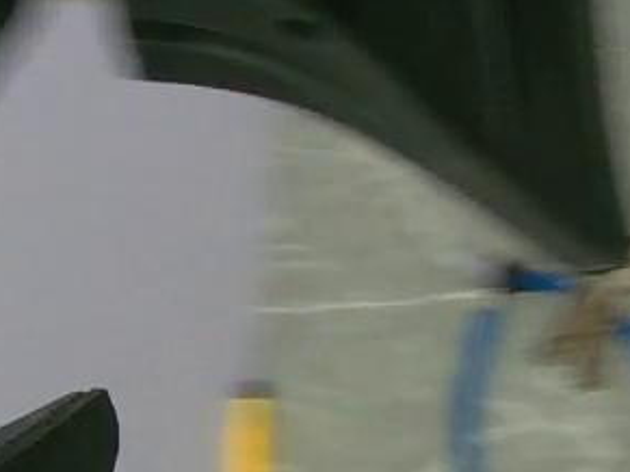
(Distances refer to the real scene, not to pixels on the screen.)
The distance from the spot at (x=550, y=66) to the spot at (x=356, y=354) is 0.59 meters.
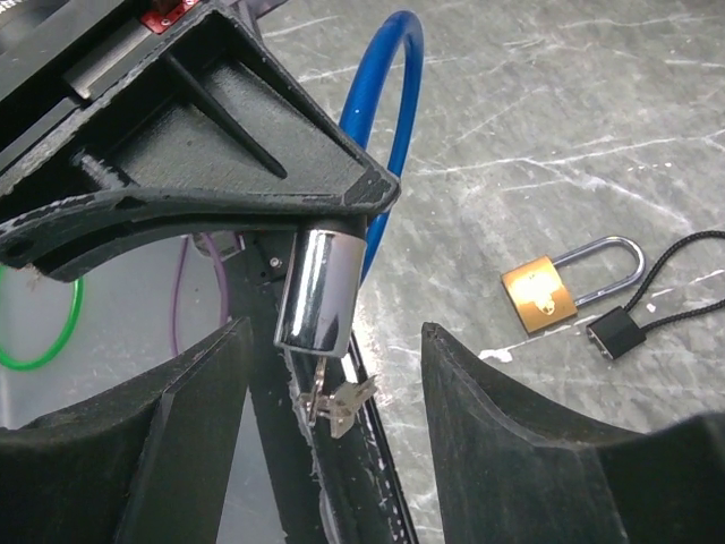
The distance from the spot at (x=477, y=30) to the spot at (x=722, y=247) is 0.32 meters.
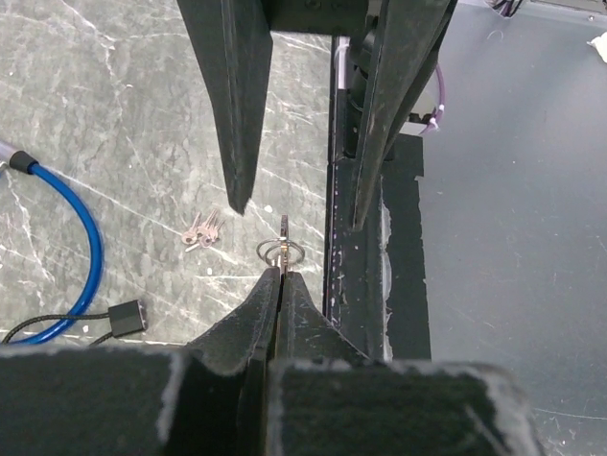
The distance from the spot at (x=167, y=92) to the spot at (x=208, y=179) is 0.15 meters.
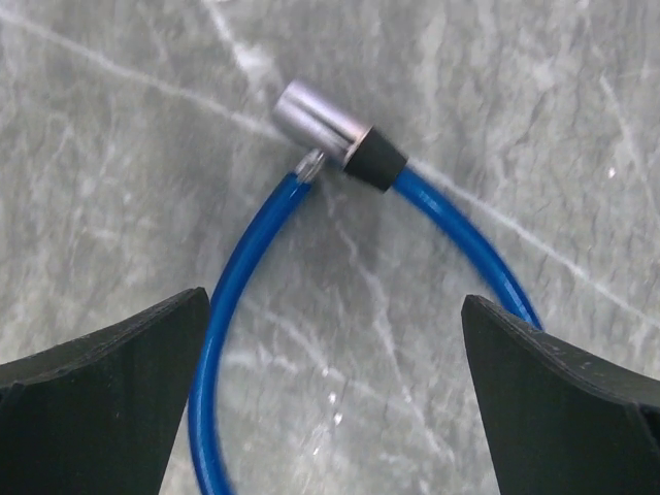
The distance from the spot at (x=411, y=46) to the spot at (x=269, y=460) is 0.21 meters.
